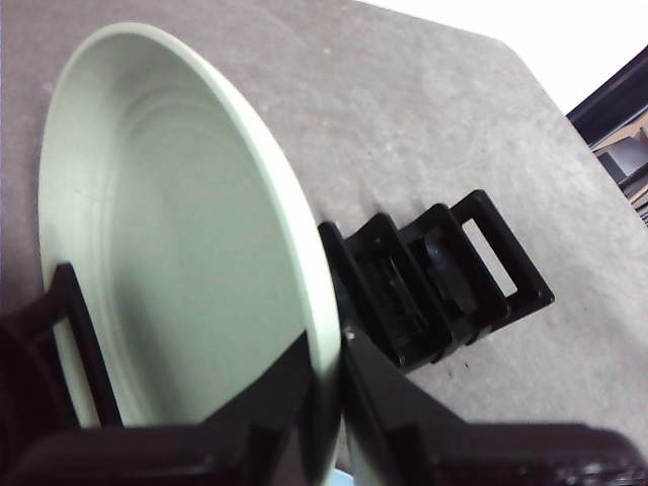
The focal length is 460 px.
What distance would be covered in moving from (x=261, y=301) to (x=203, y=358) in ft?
0.15

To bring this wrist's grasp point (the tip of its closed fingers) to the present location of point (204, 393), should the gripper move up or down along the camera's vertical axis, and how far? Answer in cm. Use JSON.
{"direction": "down", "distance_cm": 3.1}

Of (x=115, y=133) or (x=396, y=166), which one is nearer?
(x=115, y=133)

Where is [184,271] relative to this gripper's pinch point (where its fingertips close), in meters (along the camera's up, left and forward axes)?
(0.016, 0.057, 0.046)

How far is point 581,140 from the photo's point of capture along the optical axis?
897mm

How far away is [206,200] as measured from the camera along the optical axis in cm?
16.3

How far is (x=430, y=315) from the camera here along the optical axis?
0.32 metres

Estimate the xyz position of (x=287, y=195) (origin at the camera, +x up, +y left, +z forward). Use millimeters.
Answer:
(11, 10, 104)

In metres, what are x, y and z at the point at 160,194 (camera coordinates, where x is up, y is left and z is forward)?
(0.019, 0.068, 0.183)

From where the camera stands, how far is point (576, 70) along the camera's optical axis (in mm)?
1273

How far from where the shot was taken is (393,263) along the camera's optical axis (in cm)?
34.3

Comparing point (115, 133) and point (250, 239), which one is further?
point (115, 133)

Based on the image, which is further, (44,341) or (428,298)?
(428,298)

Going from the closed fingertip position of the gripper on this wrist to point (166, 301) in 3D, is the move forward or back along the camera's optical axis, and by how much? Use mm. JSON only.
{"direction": "forward", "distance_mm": 57}

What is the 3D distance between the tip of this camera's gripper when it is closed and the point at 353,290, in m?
0.16

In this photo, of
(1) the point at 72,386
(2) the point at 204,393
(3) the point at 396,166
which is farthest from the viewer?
(3) the point at 396,166

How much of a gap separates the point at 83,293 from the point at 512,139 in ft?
2.23

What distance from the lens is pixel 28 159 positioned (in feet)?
1.02

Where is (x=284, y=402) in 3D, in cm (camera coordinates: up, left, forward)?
(-3.0, 0.9, 8.6)

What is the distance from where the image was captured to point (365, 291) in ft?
0.95

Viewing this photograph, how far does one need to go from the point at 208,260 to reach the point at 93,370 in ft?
0.27

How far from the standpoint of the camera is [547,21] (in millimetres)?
996

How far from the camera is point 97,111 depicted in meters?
0.19

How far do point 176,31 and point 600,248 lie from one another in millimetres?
635

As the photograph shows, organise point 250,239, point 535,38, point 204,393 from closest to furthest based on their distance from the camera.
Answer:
point 250,239
point 204,393
point 535,38

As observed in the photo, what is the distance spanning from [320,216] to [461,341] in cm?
16.5

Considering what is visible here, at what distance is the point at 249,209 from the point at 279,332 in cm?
4.0
